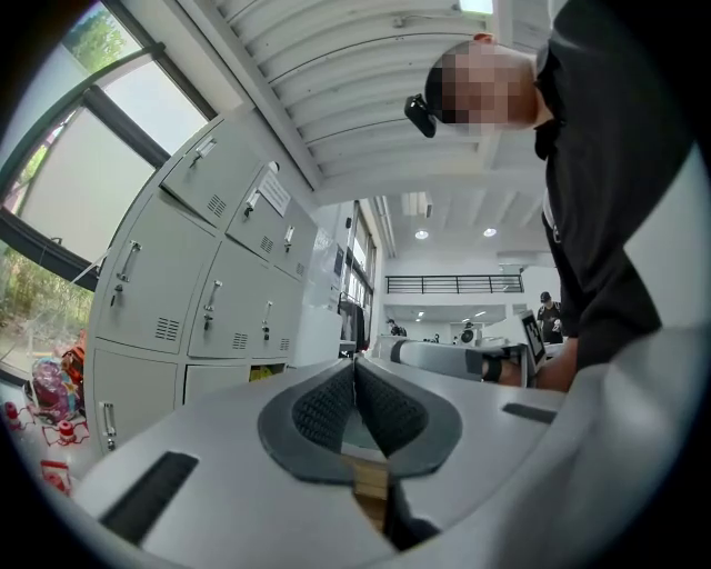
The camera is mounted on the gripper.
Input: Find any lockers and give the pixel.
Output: (211,300)
